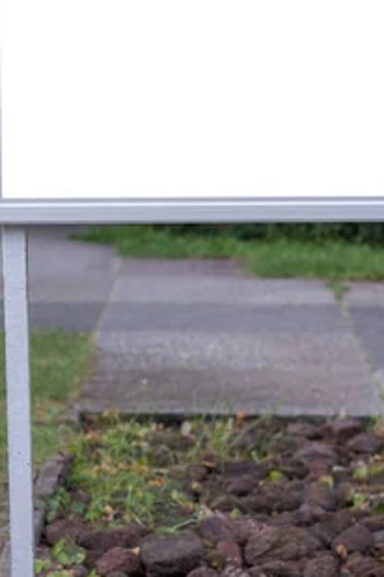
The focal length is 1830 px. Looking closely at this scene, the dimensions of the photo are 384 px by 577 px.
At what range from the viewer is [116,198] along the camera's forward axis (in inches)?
142

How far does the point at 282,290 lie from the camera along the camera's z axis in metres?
11.3

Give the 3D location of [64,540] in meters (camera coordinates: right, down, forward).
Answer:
(-0.39, 0.77, 5.64)

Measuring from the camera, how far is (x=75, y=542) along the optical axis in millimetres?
5683

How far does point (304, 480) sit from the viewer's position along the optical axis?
21.7 ft

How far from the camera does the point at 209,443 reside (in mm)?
6985

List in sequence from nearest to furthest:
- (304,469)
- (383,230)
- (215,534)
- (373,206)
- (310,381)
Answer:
1. (373,206)
2. (215,534)
3. (304,469)
4. (310,381)
5. (383,230)

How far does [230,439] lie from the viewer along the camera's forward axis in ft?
23.4

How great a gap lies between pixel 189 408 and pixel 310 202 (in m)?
4.05

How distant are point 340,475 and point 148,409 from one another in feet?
3.66

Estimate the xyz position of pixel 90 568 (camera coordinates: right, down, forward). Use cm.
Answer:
(-30, 84, 549)

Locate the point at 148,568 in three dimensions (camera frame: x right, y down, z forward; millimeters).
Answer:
(-129, 826, 5414)

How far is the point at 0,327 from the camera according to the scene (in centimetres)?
972

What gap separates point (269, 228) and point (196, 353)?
4836 mm

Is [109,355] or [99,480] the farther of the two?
[109,355]

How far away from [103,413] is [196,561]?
6.76 ft

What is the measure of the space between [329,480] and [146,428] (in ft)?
3.19

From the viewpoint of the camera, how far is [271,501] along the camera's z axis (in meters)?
6.15

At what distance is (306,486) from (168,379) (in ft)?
6.34

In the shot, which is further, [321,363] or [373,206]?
[321,363]

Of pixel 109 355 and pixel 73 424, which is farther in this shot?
pixel 109 355

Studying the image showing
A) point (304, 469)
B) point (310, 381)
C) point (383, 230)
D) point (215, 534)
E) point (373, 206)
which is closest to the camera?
point (373, 206)

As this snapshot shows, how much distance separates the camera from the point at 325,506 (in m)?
6.19
